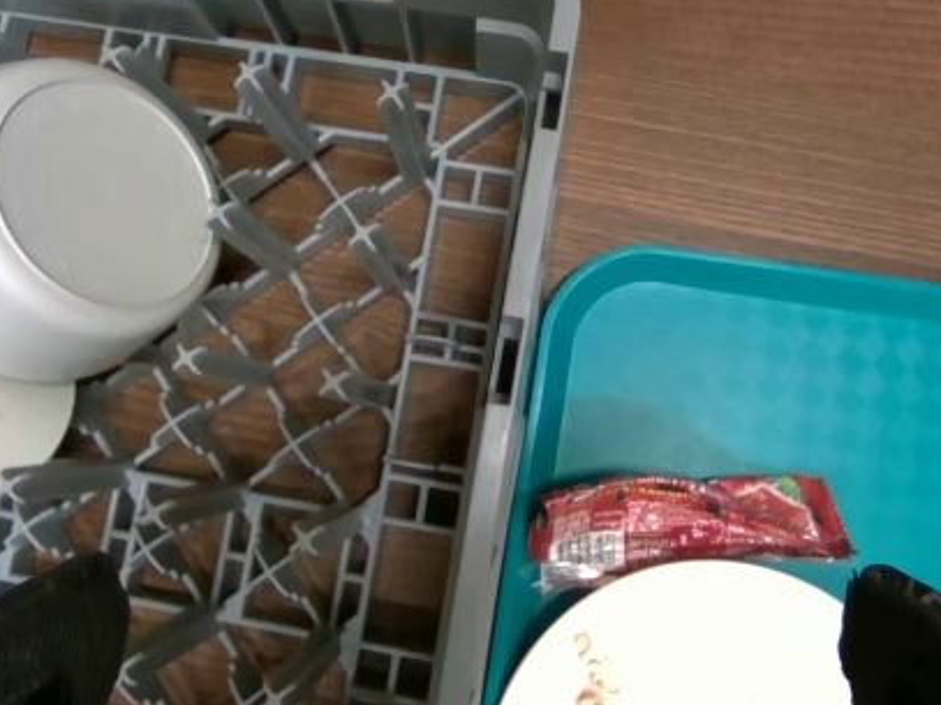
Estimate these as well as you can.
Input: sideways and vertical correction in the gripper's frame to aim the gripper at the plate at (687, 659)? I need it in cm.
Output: 8.5 cm right, 19.2 cm down
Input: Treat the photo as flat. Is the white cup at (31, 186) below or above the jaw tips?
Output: above
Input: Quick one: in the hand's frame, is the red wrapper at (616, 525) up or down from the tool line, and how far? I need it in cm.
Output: 14.0 cm down
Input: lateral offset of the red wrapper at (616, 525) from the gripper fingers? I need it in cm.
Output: 5.4 cm right
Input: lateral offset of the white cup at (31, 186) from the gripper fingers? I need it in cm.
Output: 14.4 cm left
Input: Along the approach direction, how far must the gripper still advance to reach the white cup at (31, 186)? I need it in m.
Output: about 0.160 m
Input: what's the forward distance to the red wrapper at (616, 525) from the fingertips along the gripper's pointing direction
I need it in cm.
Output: about 17.5 cm
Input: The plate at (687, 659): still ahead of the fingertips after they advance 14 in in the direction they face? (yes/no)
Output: no
